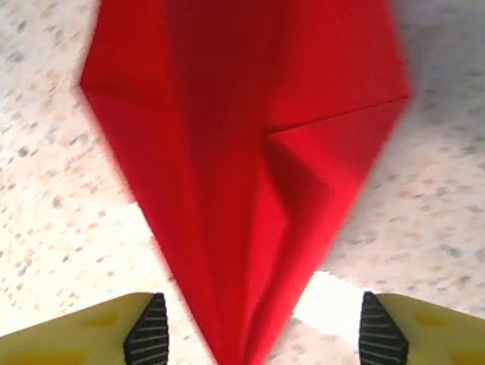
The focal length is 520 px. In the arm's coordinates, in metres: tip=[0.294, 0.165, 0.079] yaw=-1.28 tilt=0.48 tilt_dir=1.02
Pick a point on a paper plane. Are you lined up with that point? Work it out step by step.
Paper plane: pixel (248, 109)
Spot straight below the gripper: (333, 224)
Error right in the image ≈ -0.025 m
Error up in the image ≈ 0.034 m
Image right, in the arm's axes = (cos(yaw), sin(yaw)) = (cos(-1.28), sin(-1.28)) = (0.287, -0.958)
Image up, in the arm's axes = (-sin(yaw), cos(yaw)) = (0.958, 0.287)
Move = error right × image right + error up × image up = -0.025 × (0.287, -0.958) + 0.034 × (0.958, 0.287) = (0.025, 0.034) m
Goal = tip + move = (0.294, 0.165) + (0.025, 0.034) = (0.319, 0.199) m
Distance to move = √(0.025² + 0.034²) = 0.042 m
Lined up (within 0.02 m)? 0.042 ≥ 0.02, so no
